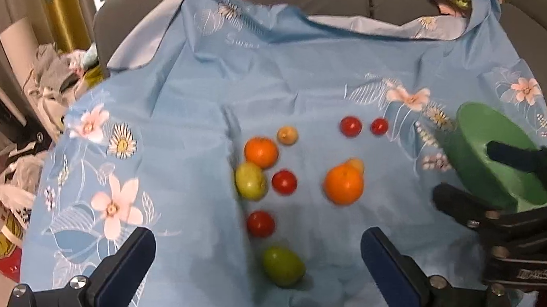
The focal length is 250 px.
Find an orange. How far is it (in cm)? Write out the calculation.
Location: (261, 151)
Edges: (245, 143), (277, 159)
Apparent size = sqrt((277 - 245)^2 + (159 - 143)^2) = 36 px
Physical size: about 4.2 cm
Depth = focal length * physical size / apparent size = 250 * 4.2 / 36 = 29.2 cm
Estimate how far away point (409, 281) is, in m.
0.07
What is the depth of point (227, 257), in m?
0.22
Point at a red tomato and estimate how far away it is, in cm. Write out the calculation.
Location: (283, 182)
Edges: (275, 173), (293, 191)
Apparent size = sqrt((293 - 275)^2 + (191 - 173)^2) = 25 px
Physical size: about 2.8 cm
Depth = focal length * physical size / apparent size = 250 * 2.8 / 25 = 28.0 cm
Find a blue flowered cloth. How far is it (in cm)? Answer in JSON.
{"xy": [216, 70], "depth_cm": 45.7}
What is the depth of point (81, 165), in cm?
29.8
